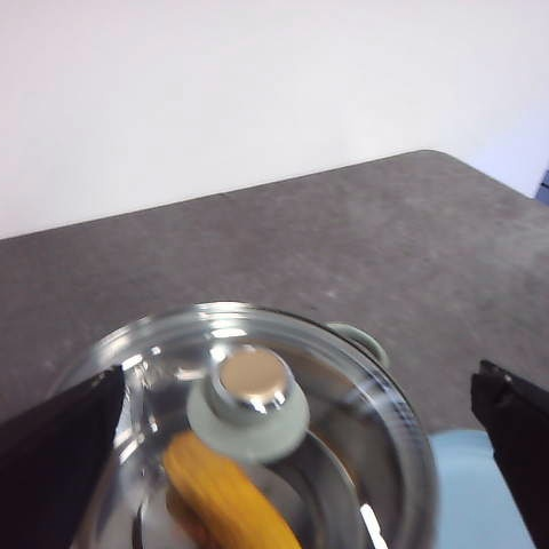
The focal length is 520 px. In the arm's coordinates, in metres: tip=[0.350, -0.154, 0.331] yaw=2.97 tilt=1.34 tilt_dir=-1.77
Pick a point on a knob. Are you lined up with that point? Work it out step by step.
Knob: at (251, 400)
Going straight down, the gripper lands: below the picture
Gap right in the picture ≈ -0.012 m
Gap up in the picture ≈ 0.103 m
Picture right, in the arm's axes = (cos(yaw), sin(yaw)) = (cos(2.97), sin(2.97)) = (-0.985, 0.171)
Picture up, in the arm's axes = (-sin(yaw), cos(yaw)) = (-0.171, -0.985)
Move = gap right × picture right + gap up × picture up = -0.012 × (-0.985, 0.171) + 0.103 × (-0.171, -0.985) = (-0.006, -0.104) m
Target = tip + move = (0.350, -0.154) + (-0.006, -0.104) = (0.344, -0.258) m
Distance to move = √((-0.006)² + (-0.104)²) = 0.104 m
Lined up (within 0.02 m)? 0.104 ≥ 0.02, so no
